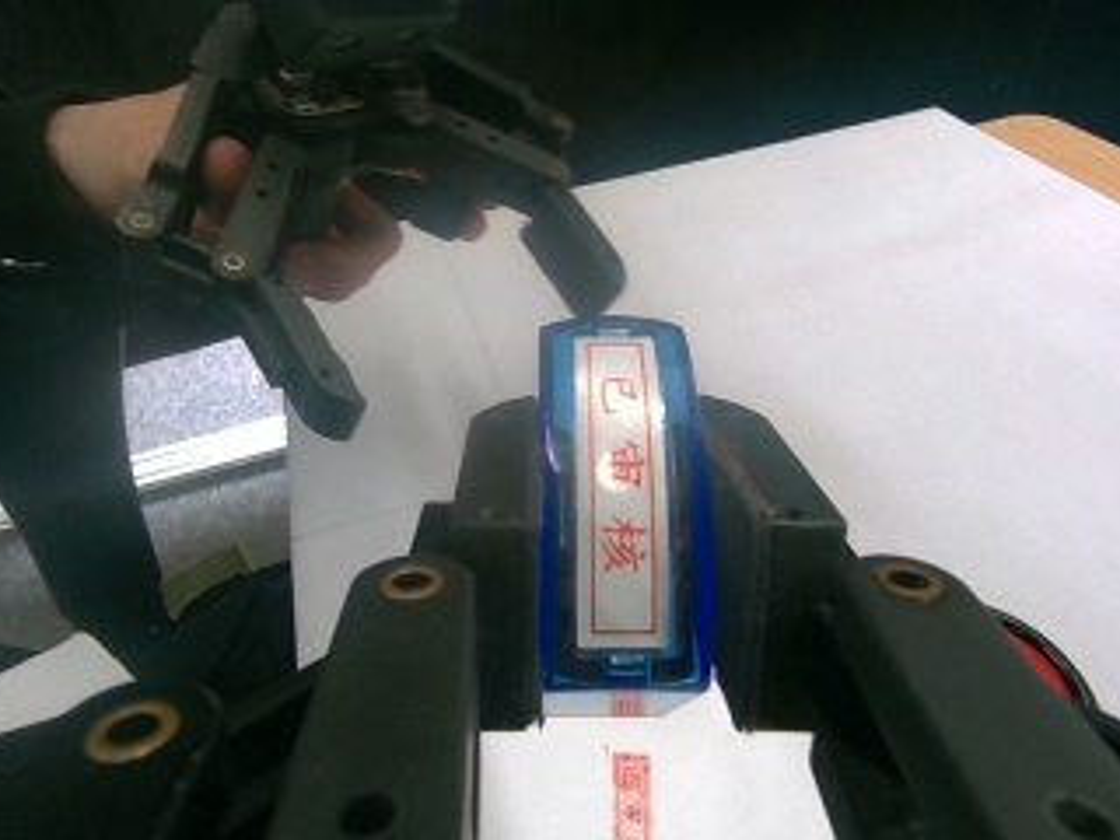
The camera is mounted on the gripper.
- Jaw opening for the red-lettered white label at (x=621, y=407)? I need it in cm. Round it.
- 1 centimetre
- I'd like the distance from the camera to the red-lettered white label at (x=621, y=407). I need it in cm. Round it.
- 9 centimetres
